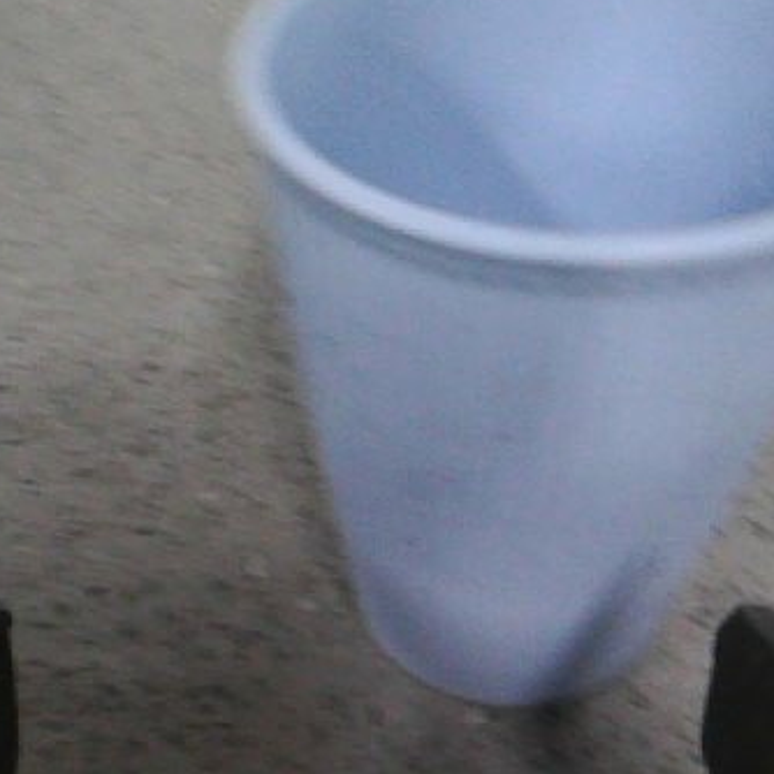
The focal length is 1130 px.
1. In the wrist view, how should the gripper be shifted to sit in line with the pale blue ribbed cup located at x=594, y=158?
A) right: 1.4 inches / up: 1.6 inches
B) right: 1.4 inches / down: 1.6 inches
C) left: 1.4 inches / up: 1.6 inches
D) left: 1.4 inches / down: 1.6 inches
A) right: 1.4 inches / up: 1.6 inches
2. How far back from the lens is the pale blue ribbed cup?
A) 27.4 inches
B) 14.1 inches
C) 3.7 inches
D) 7.2 inches
D) 7.2 inches
